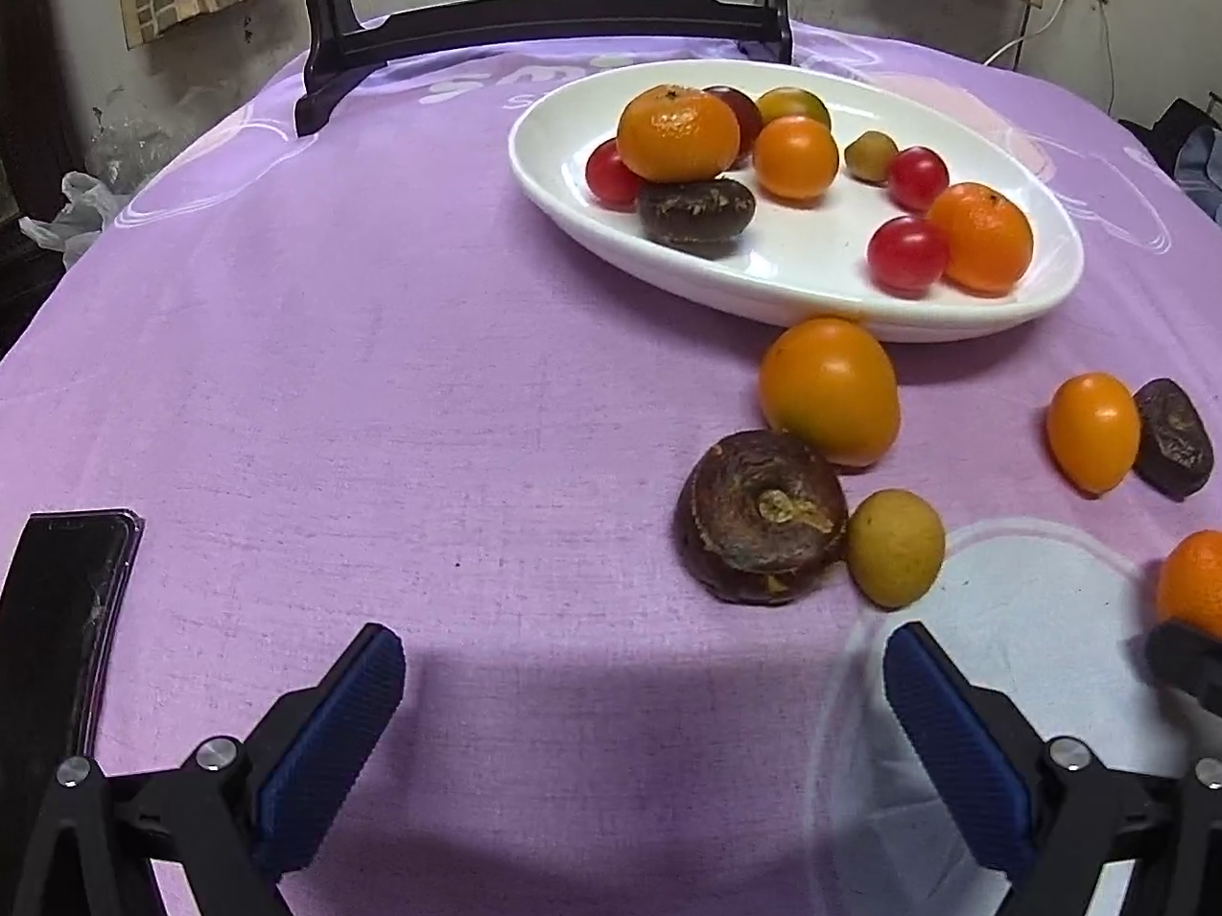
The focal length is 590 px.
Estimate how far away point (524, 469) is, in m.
0.157
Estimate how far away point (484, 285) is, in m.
0.202
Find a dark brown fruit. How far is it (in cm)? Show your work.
Pixel: (760, 521)
Opposite edges: (702, 582), (818, 455)
Apparent span = √((818 − 702)² + (582 − 455)²) = 172 px
True span ≈ 4.1 cm
Depth = focal length × true span / apparent span = 590 × 4.1 / 172 = 14.1 cm
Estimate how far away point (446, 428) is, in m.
0.165
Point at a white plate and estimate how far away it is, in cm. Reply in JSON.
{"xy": [797, 261], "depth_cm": 20.8}
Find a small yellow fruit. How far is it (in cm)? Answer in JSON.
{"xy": [893, 529], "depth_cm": 12.8}
